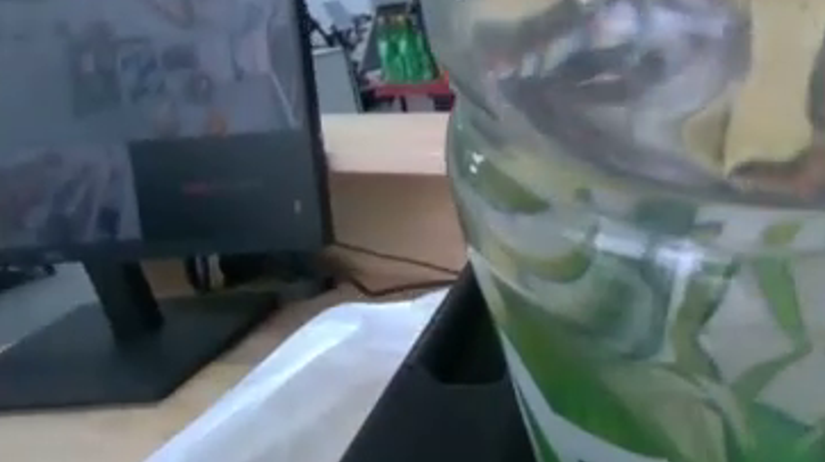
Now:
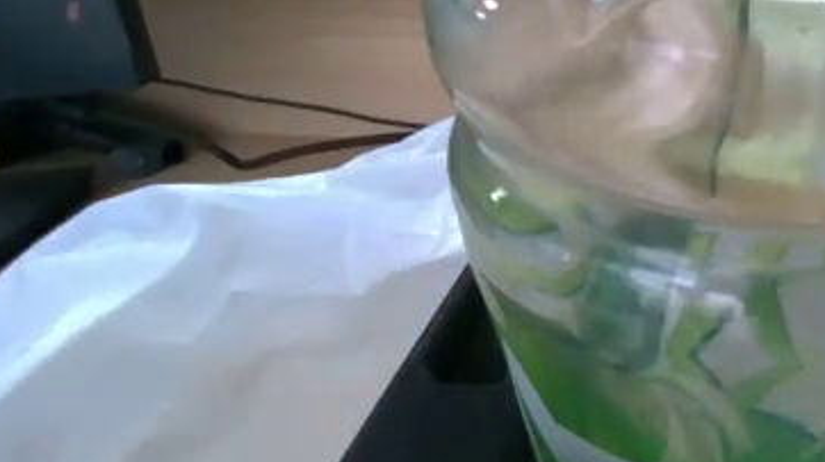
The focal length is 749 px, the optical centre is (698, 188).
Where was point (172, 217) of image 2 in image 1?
[350, 318]
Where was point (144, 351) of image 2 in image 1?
[336, 367]
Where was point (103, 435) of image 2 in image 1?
[319, 397]
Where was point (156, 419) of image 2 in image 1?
[335, 396]
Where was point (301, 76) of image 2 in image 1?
[412, 236]
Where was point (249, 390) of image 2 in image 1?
[368, 392]
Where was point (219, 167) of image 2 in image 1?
[355, 294]
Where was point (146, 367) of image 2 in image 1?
[336, 373]
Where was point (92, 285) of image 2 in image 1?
[324, 340]
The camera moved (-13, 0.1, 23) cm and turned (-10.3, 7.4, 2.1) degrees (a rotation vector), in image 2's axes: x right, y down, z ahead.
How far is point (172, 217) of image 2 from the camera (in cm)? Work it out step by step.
In image 1: (350, 318)
Lens distortion: small
Corrected for the turn = (350, 318) rotated by (10.3, -7.4, -2.1) degrees = (234, 201)
Disparity in x = 234 - 172 = 62 px
Pixels from centre = 234 - 698 = -464 px
Depth = (focal length * move right - pixels from centre * move ahead) / disparity = (749 * (-13) - (-464) * 23) / 62 = (-9737 - (-10672)) / 62 = 935 / 62 = 15.1 cm
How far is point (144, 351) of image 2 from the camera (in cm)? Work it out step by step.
In image 1: (336, 367)
Lens distortion: small
Corrected for the turn = (336, 367) rotated by (10.3, -7.4, -2.1) degrees = (226, 252)
Disparity in y = 252 - 351 = -99 px
Pixels from centre = 252 - 188 = 64 px
Depth = (focal length * move down - pixels from centre * move ahead) / disparity = (749 * 0.1 - 64 * 23) / (-99) = (74.9 - 1472) / (-99) = -1397.1 / (-99) = 14.1 cm
